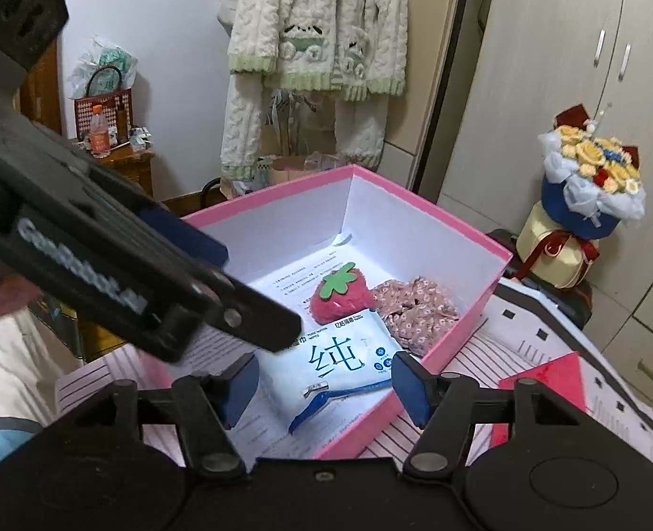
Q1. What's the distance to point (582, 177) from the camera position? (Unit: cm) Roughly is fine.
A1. 51

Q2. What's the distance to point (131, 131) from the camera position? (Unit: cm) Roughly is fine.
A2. 105

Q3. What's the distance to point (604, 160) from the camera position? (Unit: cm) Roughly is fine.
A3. 49

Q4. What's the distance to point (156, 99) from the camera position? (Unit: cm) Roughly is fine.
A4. 118

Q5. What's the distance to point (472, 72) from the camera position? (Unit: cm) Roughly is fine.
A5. 87

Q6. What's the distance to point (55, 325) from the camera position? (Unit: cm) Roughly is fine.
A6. 69

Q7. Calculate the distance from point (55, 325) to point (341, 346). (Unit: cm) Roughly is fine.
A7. 81

